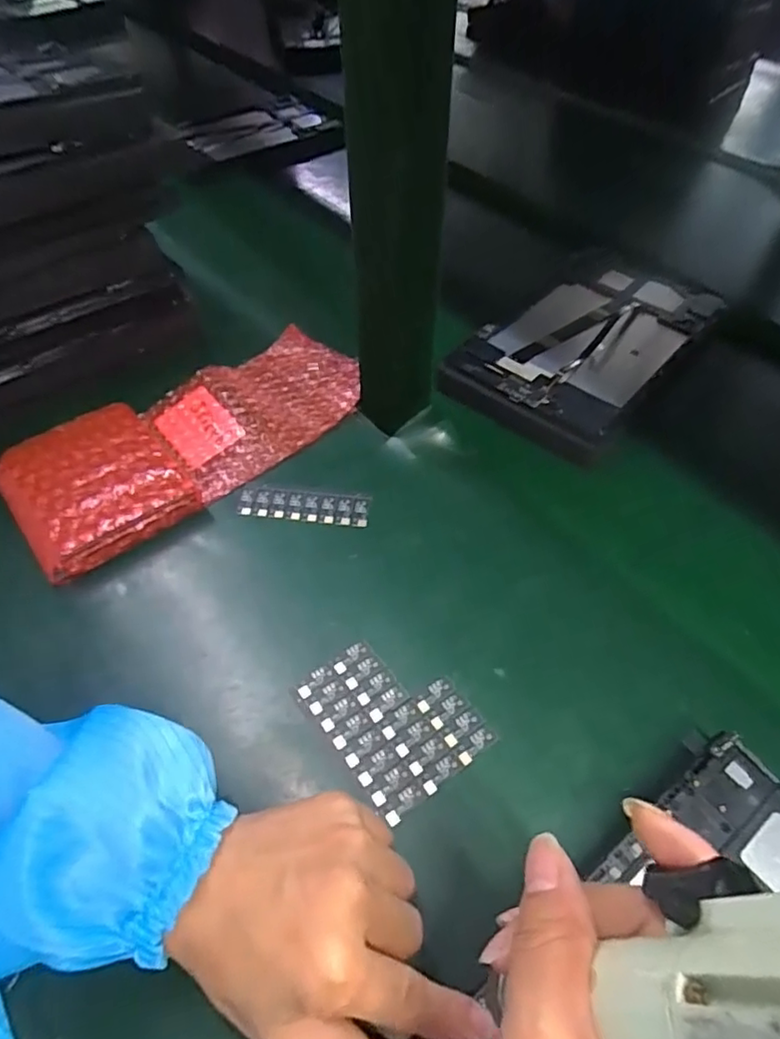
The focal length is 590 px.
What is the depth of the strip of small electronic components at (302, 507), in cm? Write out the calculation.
Edge pixels: (238, 500), (368, 513)
True span: about 9.5 cm
Apparent span = sqrt((368 - 238)^2 + (513 - 500)^2) = 131 px
Depth = focal length * true span / apparent span = 590 * 9.5 / 131 = 42.8 cm
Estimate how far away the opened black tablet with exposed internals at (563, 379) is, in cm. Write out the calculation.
Edge pixels: (439, 388), (723, 303)
True span: about 26.1 cm
Apparent span = sqrt((723 - 439)^2 + (388 - 303)^2) = 296 px
Depth = focal length * true span / apparent span = 590 * 26.1 / 296 = 52.0 cm
